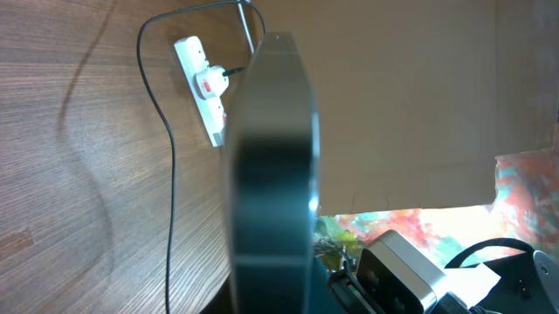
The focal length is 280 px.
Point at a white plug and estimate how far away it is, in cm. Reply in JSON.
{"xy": [212, 82], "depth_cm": 48.3}
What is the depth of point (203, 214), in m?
0.50
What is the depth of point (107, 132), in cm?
33.4
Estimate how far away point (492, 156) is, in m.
0.84
